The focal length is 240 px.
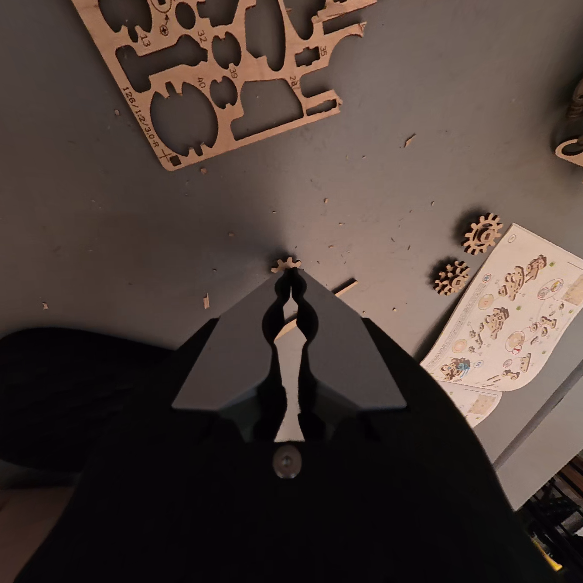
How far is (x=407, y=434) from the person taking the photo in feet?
0.192

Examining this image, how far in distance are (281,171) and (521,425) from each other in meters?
0.441

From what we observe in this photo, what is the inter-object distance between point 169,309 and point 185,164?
0.092 m

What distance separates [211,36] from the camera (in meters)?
0.105

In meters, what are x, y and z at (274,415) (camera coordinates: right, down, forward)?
(-0.015, 0.110, 0.216)

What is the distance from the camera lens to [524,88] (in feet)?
0.469

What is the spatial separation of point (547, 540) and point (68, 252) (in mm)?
3177

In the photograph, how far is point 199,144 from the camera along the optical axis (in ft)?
0.418

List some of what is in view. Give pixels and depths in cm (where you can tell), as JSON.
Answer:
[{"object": "instruction sheet", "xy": [504, 315], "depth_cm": 22.1}, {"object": "punched-out wooden parts sheet", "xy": [220, 79], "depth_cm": 11.4}, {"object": "small pale wooden gear", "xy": [285, 264]}, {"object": "thin wooden stick", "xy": [346, 288], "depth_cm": 17.9}, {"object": "grey table", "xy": [94, 236], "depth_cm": 13.9}]

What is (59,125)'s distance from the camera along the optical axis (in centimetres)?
11.5

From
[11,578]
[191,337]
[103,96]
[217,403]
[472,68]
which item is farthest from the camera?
[11,578]

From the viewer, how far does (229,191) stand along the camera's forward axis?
5.54 inches

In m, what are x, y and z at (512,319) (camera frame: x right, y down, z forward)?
(0.202, 0.025, 0.224)

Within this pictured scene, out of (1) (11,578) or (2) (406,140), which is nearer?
(2) (406,140)

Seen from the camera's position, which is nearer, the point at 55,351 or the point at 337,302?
the point at 337,302

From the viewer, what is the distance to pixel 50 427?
0.552 ft

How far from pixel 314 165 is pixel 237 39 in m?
0.063

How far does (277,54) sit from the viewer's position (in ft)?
0.381
